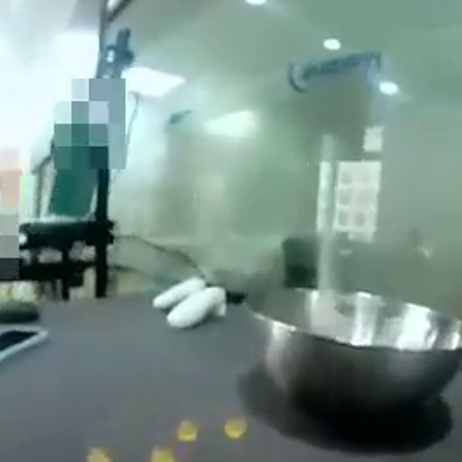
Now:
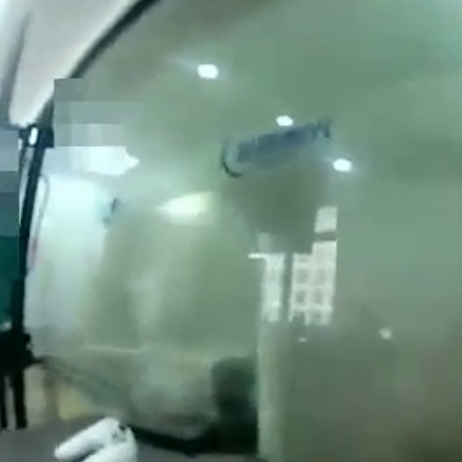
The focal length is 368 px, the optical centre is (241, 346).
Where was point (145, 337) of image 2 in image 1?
[211, 230]
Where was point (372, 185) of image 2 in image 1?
[418, 107]
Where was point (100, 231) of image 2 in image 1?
[165, 138]
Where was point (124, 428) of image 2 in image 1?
[210, 284]
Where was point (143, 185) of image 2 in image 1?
[205, 100]
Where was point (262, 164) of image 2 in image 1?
[323, 83]
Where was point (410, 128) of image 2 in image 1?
[443, 62]
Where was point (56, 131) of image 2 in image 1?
[131, 51]
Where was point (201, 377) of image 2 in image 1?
[268, 253]
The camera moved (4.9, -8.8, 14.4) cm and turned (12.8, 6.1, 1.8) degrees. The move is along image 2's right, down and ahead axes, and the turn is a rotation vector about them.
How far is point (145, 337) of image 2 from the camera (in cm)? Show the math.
Same point in image 1: (211, 230)
Lens distortion: too large to triangulate
Estimated depth ~ 89.1 cm
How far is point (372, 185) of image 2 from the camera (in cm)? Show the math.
Same point in image 1: (418, 107)
Lens distortion: too large to triangulate
Estimated depth ~ 45.4 cm
